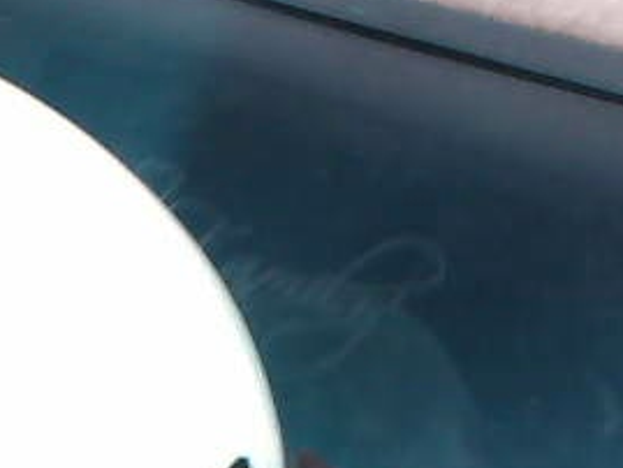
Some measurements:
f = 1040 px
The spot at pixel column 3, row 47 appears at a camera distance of 29.1cm.
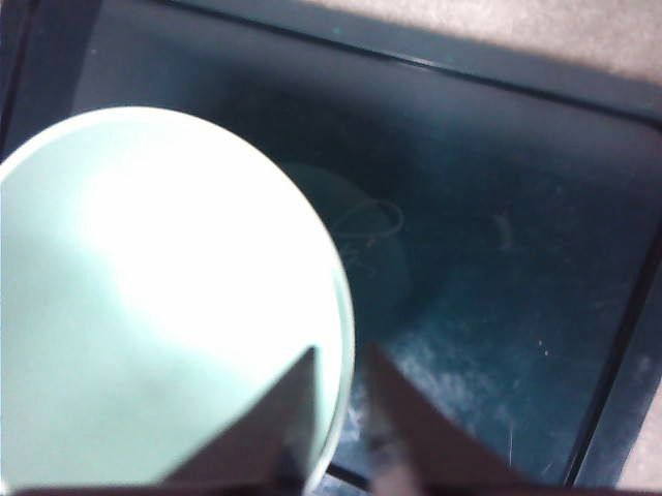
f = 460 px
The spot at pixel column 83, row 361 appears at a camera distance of 14.4cm.
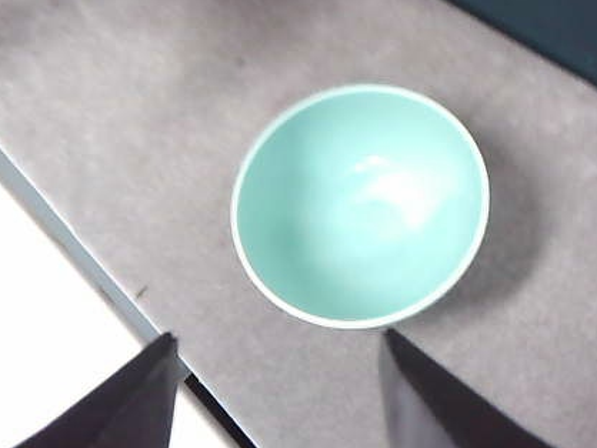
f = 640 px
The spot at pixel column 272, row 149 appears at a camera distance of 33.1cm.
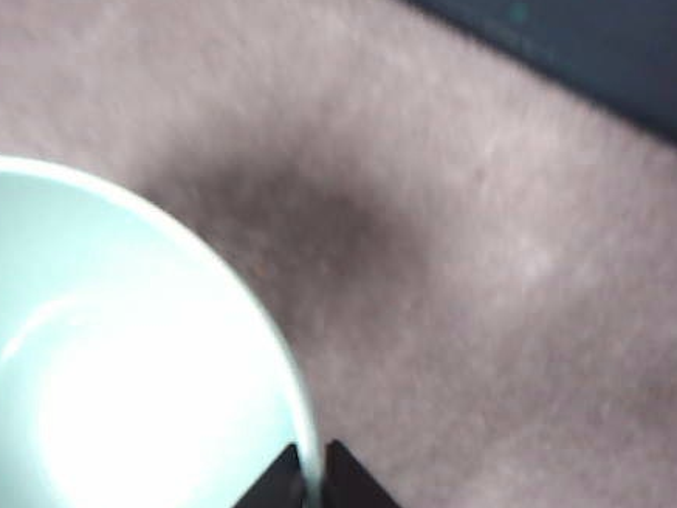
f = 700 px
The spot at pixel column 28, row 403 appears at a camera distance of 16.2cm.
